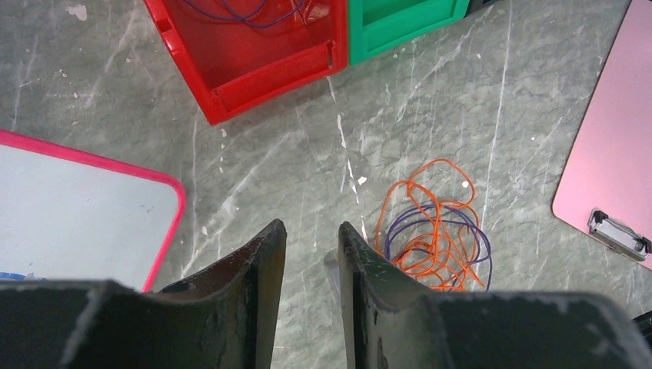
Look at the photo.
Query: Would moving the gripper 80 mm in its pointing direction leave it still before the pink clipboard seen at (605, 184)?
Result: Yes
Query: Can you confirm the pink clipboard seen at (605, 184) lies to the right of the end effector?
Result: Yes
